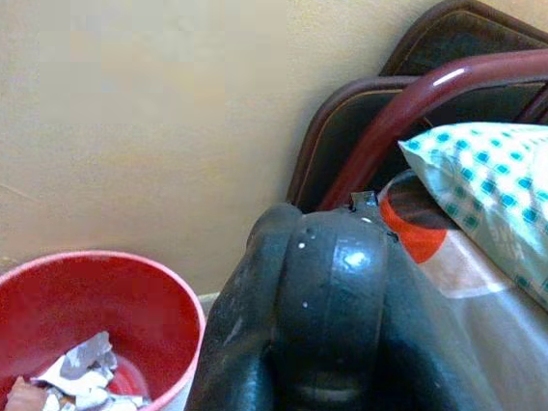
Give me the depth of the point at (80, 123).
46.6 cm.
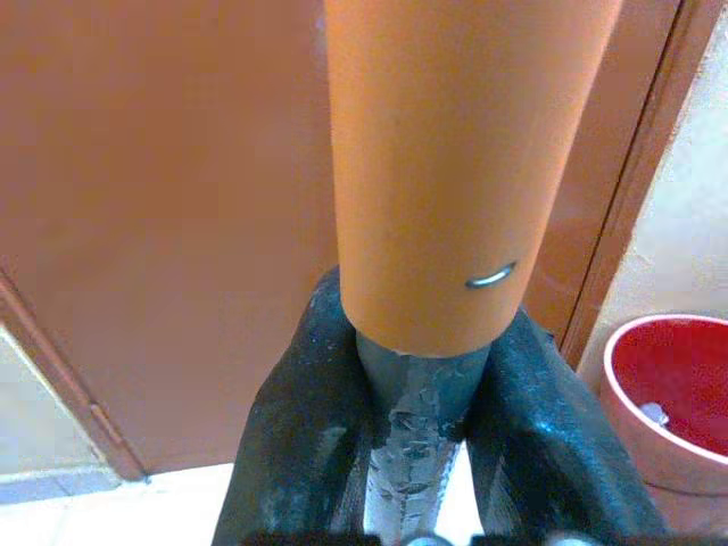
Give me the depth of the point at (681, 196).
63.4 cm.
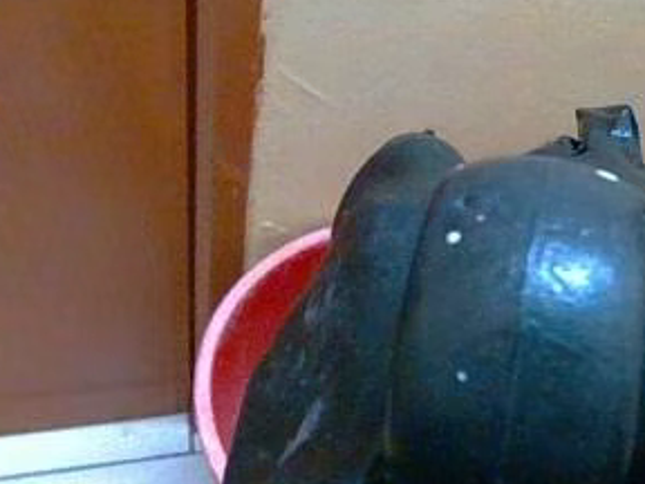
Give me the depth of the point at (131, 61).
53.2 cm.
